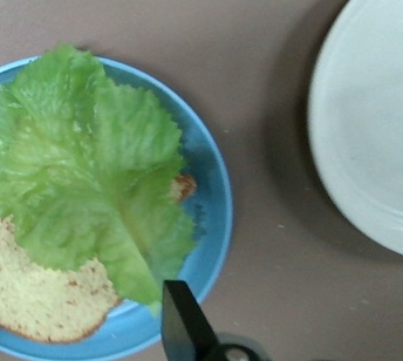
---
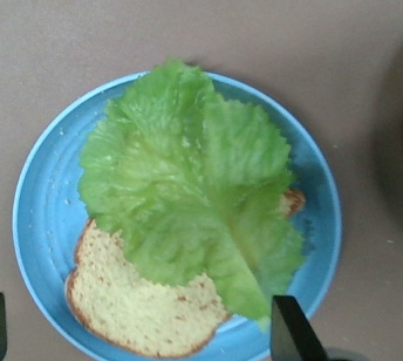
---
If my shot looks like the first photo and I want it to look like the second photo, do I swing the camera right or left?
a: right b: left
b: left
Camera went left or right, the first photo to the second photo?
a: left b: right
a: left
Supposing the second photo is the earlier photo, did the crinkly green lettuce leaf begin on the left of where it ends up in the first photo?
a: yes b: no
b: no
